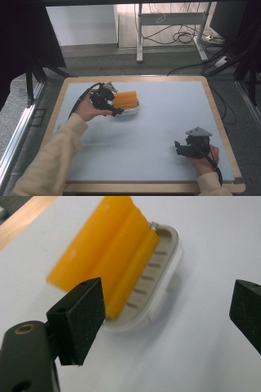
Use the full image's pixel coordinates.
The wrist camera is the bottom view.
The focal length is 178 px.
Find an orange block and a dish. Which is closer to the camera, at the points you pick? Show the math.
Orange block: pixel (105, 248), depth ≈ 17.0 cm
Dish: pixel (165, 260), depth ≈ 19.4 cm
Depths: 17.0 < 19.4
Answer: orange block
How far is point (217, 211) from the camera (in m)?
0.266
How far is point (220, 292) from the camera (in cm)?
22.5
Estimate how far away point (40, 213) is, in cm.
27.3
